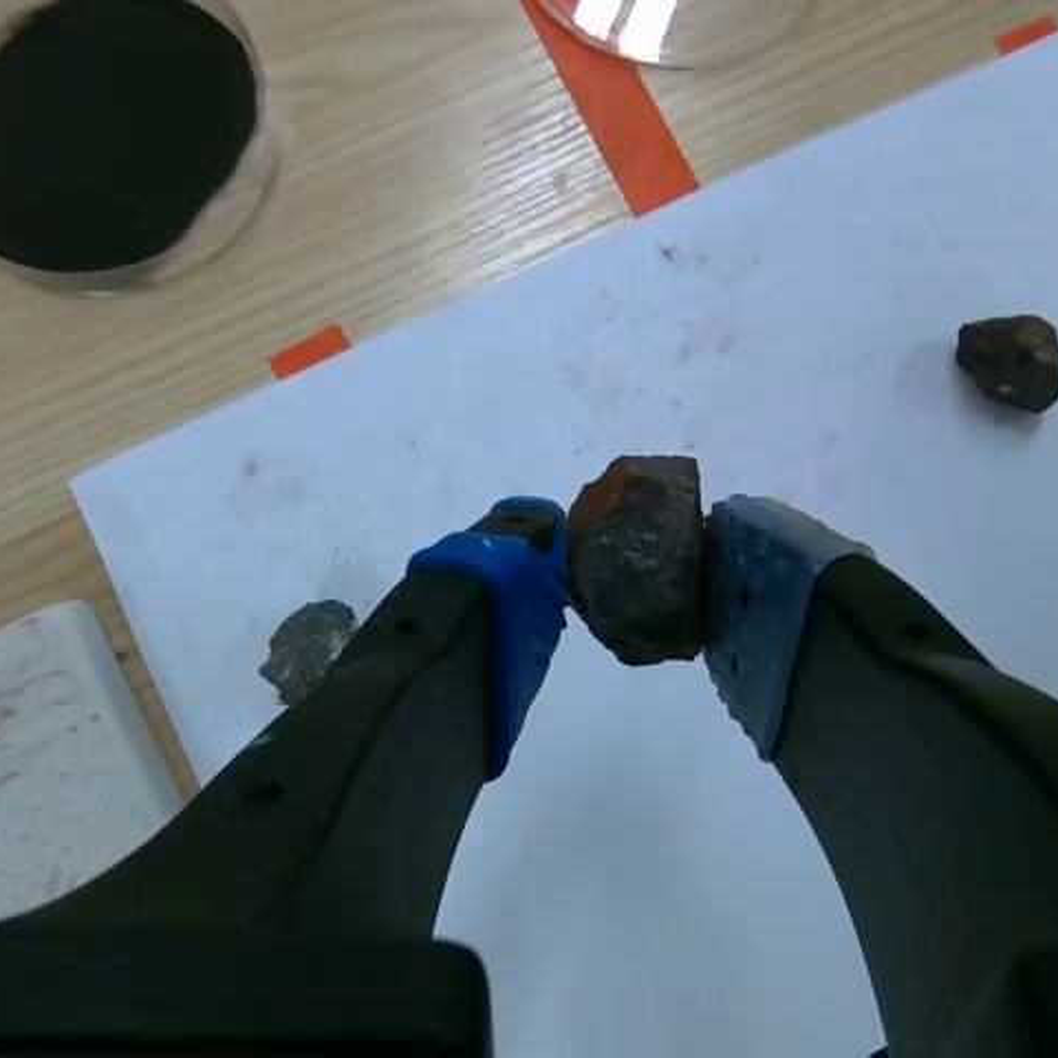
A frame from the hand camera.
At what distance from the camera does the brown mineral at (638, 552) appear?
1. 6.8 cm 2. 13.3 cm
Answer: 2. 13.3 cm
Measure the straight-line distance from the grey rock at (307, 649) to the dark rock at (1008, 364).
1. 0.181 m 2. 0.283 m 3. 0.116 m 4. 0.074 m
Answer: 1. 0.181 m
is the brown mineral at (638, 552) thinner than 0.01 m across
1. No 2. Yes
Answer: 1. No
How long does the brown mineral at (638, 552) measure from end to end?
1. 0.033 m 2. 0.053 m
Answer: 1. 0.033 m
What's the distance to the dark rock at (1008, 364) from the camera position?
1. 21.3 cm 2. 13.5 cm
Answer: 1. 21.3 cm
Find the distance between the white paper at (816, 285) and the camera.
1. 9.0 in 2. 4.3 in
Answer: 1. 9.0 in
